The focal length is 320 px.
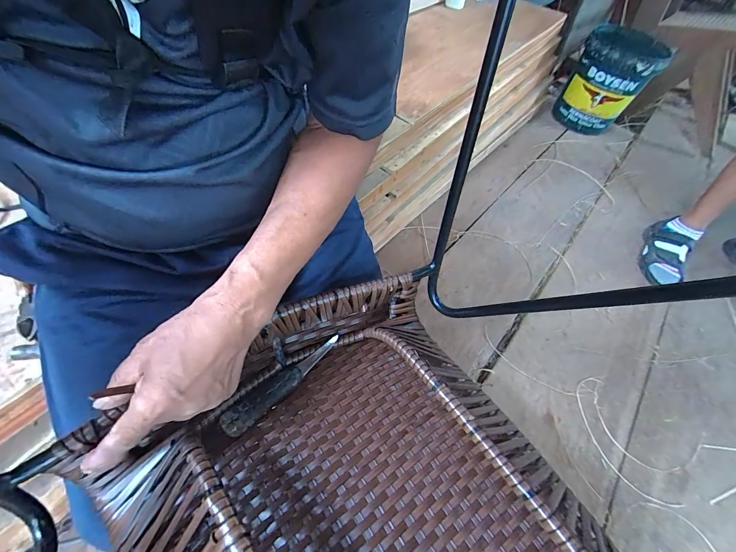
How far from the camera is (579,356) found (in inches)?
31.38

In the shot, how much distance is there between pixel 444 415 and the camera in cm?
36.8

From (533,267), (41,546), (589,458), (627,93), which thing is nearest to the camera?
(41,546)

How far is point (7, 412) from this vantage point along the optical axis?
35.1 cm

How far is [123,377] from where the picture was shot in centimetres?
24.3

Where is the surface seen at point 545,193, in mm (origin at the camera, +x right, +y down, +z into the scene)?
(619, -286, 1128)

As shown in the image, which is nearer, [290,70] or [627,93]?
[290,70]

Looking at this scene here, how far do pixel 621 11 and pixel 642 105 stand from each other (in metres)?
0.511

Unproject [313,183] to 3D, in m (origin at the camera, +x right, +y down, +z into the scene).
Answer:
(-0.049, -0.083, 0.290)

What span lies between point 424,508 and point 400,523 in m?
0.025

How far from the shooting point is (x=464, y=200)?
107.3 centimetres

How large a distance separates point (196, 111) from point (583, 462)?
882 millimetres

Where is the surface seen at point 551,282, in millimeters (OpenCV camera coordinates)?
(528, 19, 931)

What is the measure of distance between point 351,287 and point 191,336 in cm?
18.1

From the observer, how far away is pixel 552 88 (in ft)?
5.105

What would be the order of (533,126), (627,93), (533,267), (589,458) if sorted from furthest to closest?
(533,126), (627,93), (533,267), (589,458)

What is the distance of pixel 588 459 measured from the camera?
679mm

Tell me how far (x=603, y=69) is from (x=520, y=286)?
100.4 centimetres

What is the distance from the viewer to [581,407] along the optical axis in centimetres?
72.9

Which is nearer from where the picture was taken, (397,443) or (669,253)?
(397,443)

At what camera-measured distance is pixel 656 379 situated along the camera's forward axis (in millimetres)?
796

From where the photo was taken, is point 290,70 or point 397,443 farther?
point 397,443

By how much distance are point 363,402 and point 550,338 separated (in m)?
0.648
